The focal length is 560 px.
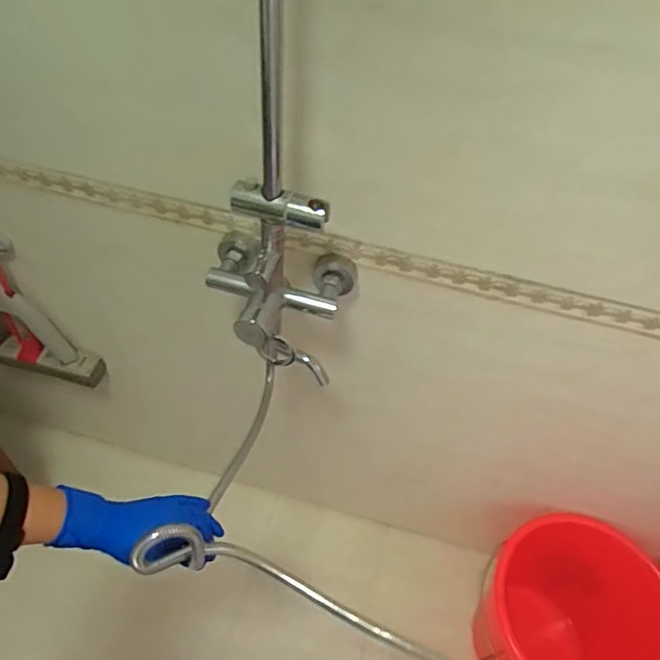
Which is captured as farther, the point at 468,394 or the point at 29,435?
the point at 29,435

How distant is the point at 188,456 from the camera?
5.046 ft

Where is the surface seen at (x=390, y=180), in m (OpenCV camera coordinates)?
(0.076, -0.187, 0.697)

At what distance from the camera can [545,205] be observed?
67.3cm

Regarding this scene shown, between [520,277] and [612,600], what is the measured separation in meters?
0.761

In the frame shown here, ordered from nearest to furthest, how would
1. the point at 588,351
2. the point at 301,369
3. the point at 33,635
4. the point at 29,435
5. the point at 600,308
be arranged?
the point at 600,308 < the point at 588,351 < the point at 301,369 < the point at 33,635 < the point at 29,435

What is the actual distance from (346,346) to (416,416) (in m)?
0.202

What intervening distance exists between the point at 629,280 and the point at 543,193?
16.4 centimetres

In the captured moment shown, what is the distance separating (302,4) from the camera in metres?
0.550

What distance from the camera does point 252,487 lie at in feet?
4.517

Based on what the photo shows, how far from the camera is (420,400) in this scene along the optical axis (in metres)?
1.014

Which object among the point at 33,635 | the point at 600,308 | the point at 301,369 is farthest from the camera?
the point at 33,635

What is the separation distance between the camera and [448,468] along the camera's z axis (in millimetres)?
1146

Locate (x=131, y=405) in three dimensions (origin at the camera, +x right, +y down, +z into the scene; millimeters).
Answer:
(-508, 194, 1428)

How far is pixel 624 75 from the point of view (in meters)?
0.551

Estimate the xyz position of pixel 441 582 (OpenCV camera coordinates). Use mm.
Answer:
(260, 588, 1300)

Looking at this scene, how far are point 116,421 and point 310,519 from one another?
566 millimetres

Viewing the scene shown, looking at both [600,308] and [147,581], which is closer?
[600,308]

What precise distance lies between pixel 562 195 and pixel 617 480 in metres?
0.636

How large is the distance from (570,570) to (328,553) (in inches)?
21.28

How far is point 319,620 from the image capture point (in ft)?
4.202

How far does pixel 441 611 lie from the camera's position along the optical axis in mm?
1250

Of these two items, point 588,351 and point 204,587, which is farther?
point 204,587
